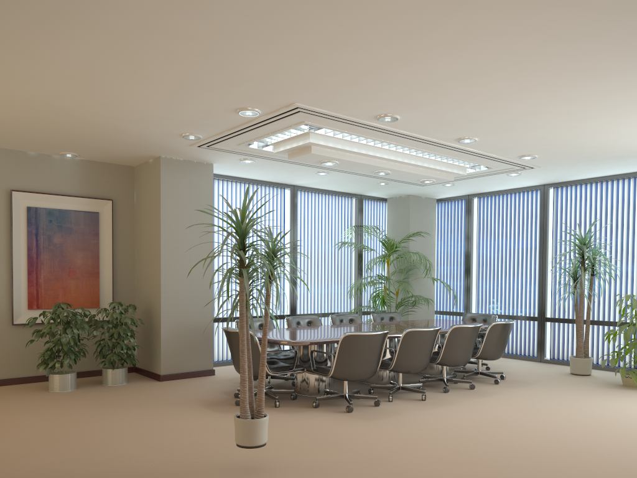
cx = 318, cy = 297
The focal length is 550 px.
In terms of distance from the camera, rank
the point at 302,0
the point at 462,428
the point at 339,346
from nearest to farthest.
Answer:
the point at 302,0
the point at 462,428
the point at 339,346

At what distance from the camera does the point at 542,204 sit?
9359mm

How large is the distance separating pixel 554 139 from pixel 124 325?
5845 mm

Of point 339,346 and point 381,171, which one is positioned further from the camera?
point 381,171

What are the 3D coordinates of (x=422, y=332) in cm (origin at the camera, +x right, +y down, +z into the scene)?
(118, 39, 622)

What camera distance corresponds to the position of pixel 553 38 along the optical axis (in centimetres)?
372

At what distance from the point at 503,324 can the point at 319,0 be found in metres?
5.22

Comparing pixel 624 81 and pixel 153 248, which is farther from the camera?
pixel 153 248

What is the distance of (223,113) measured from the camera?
5457 mm

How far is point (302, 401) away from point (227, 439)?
5.43 feet

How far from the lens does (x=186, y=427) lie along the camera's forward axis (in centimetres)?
514

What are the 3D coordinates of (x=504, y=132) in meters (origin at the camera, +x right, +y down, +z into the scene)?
(2.07, -1.83, 6.09)

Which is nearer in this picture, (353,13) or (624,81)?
(353,13)

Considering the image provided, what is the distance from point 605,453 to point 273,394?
3283mm

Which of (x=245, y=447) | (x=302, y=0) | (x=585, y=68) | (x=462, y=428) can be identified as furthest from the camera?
(x=462, y=428)

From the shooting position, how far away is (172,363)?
7.55 meters

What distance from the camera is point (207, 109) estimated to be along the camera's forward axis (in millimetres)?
5340

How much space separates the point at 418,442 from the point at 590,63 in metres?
3.29

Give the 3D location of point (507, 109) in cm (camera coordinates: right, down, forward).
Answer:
(181, -180, 525)

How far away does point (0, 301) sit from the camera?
702 cm

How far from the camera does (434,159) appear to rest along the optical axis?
7.46m

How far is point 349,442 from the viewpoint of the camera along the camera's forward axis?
4709mm

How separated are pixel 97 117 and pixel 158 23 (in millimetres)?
2428
